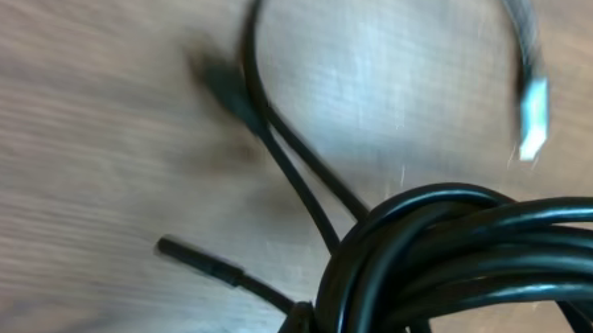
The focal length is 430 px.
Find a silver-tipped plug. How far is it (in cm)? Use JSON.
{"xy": [534, 110], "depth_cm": 20.2}
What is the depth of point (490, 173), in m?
0.202
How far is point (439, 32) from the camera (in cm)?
18.8
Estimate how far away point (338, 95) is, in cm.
18.3
